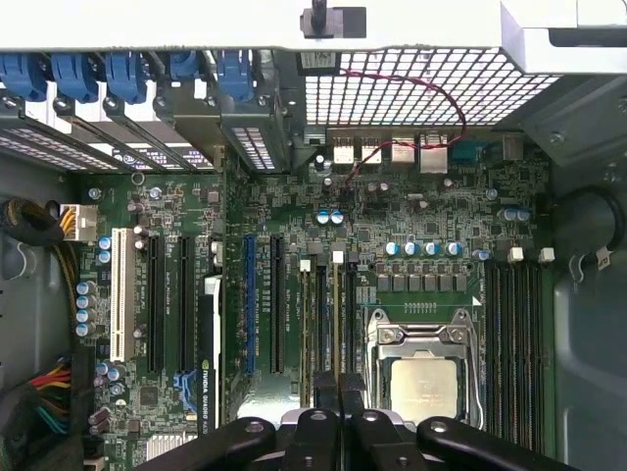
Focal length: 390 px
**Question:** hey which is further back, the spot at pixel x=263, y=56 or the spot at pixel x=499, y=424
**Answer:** spot at pixel x=499, y=424

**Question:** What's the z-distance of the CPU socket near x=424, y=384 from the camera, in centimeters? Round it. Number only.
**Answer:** 25

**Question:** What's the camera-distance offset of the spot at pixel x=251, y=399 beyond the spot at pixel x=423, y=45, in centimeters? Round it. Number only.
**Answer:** 14

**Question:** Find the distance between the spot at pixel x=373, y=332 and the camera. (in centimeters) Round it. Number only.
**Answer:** 26

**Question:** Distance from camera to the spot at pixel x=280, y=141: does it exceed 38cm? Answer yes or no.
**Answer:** No.

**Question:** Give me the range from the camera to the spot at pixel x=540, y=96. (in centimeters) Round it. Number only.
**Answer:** 18

